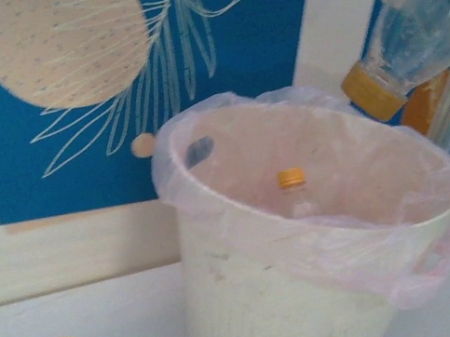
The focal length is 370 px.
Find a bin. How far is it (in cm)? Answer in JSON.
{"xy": [289, 304], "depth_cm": 27.3}
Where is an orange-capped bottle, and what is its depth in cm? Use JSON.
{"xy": [292, 183], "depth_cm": 40.8}
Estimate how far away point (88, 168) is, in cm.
47.7
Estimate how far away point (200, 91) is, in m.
0.495
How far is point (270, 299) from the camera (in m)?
0.274
